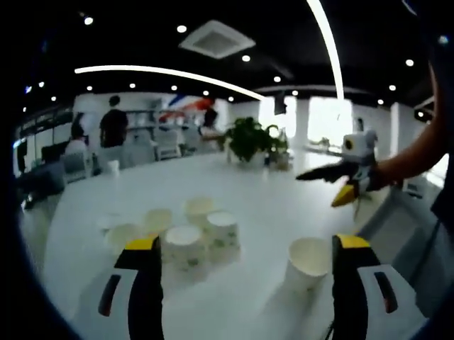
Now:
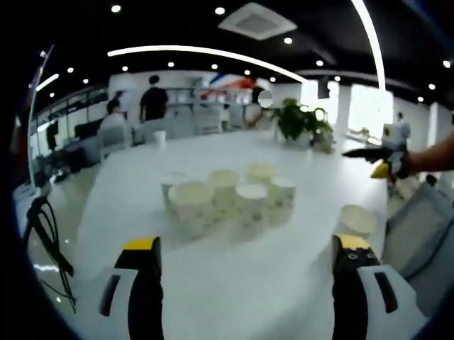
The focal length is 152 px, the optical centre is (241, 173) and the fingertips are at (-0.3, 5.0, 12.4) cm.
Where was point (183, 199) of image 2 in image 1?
[116, 246]
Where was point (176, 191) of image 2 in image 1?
[111, 237]
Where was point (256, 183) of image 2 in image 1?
[190, 225]
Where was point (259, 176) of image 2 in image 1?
[197, 213]
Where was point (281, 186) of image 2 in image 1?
[220, 225]
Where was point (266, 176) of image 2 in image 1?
[204, 213]
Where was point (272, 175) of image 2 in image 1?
[211, 211]
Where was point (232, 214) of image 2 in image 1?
[169, 258]
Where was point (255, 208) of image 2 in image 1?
[189, 253]
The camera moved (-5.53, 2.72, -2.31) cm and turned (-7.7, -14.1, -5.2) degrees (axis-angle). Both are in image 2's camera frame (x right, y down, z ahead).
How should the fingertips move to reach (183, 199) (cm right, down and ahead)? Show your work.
Match in image 1: (116, 246)
Lens distortion: too large to triangulate
Depth ≈ 21.1 cm
Right of the camera ≈ -8.6 cm
Down from the camera ≈ 3.8 cm
Offset = (right, down, depth) − fingertips = (-8.6, 3.8, 21.1) − (-0.3, 5.0, 12.4) = (-8.3, -1.2, 8.7) cm
Would the fingertips close on that exact spot? no
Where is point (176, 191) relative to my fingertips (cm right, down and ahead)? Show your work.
Match in image 1: (111, 237)
Lens distortion: too large to triangulate
Depth ≈ 22.8 cm
Right of the camera ≈ -10.5 cm
Down from the camera ≈ 2.9 cm
Offset = (right, down, depth) − fingertips = (-10.5, 2.9, 22.8) − (-0.3, 5.0, 12.4) = (-10.2, -2.1, 10.4) cm
Would the fingertips close on that exact spot? no
